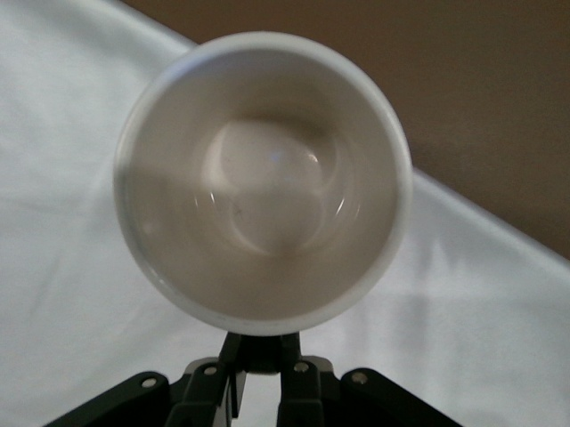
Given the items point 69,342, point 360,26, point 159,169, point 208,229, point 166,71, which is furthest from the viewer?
point 69,342

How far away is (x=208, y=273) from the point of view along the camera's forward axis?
13.6 cm

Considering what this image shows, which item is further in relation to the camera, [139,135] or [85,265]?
[85,265]

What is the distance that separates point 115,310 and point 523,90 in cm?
32.4

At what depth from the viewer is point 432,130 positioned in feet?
0.767

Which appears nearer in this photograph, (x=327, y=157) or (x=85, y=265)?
(x=327, y=157)

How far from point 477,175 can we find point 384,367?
0.494 ft

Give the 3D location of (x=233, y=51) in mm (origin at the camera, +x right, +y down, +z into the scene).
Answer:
(-16, -51, 106)

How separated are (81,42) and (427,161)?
25.0 centimetres

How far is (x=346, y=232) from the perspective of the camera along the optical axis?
0.536 ft

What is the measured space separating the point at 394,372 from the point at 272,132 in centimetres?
19.3

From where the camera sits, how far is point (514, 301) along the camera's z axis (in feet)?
0.782

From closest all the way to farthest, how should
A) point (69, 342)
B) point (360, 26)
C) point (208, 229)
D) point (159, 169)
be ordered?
point (159, 169) → point (208, 229) → point (360, 26) → point (69, 342)

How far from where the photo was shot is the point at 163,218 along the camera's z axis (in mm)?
131

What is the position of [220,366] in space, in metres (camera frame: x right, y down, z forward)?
(-0.023, 0.053, 0.119)

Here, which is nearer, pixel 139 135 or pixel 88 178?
pixel 139 135

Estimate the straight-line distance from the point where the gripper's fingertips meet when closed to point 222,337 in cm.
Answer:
9.7

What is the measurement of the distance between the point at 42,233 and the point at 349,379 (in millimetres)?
244

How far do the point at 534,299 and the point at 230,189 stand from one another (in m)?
0.223

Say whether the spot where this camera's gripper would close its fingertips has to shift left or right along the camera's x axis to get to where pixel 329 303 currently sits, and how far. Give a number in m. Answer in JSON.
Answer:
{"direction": "right", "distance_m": 0.025}

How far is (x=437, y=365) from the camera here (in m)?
0.245

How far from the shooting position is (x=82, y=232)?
0.246 meters

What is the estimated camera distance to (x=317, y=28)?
9.08 inches

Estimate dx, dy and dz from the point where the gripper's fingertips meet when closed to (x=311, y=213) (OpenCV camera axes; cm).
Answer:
(2.3, -6.0, 0.7)

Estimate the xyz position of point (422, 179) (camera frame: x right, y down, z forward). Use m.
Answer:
(0.092, -0.024, 0.234)

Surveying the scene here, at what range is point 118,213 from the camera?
0.113 m

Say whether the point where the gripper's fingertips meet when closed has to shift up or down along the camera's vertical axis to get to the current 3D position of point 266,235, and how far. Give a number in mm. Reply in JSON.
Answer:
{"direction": "up", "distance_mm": 50}
